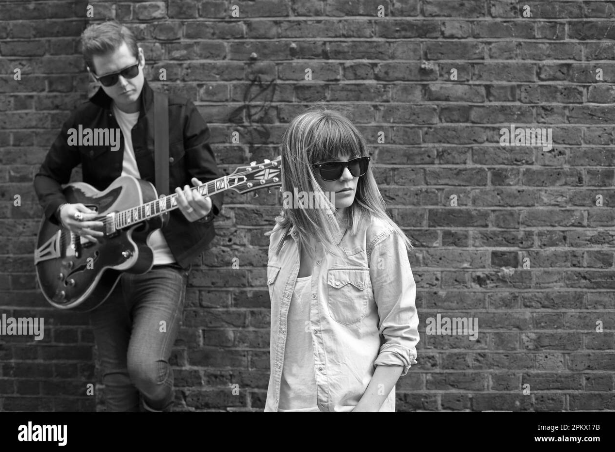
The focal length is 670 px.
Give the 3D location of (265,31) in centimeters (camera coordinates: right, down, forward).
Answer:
(-25, -114, 393)

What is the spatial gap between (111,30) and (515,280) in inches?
104

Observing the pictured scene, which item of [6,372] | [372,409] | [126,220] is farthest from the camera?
[6,372]

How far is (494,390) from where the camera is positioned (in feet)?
13.0

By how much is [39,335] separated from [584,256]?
339 centimetres

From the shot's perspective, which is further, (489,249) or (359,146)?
(489,249)

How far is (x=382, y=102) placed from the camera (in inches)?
154

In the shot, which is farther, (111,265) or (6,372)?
(6,372)

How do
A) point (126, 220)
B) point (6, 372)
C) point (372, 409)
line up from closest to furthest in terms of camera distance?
1. point (372, 409)
2. point (126, 220)
3. point (6, 372)

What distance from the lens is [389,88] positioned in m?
3.92

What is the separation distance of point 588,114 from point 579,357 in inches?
56.3

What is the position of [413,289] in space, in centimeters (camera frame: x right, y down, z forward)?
(35, 21, 224)

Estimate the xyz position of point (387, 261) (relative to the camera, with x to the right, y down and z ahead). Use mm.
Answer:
(271, 119, 2269)

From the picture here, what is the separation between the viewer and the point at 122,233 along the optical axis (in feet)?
11.2

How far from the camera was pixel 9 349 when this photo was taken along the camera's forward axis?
4.30 meters

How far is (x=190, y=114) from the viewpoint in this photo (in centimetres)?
359

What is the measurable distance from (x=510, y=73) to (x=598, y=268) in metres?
1.26

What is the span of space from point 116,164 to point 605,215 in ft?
9.20

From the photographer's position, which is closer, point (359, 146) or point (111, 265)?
point (359, 146)

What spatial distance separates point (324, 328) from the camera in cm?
224

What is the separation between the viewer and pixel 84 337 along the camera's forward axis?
4.24m

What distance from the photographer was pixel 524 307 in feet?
12.9

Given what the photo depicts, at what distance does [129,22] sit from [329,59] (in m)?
1.20
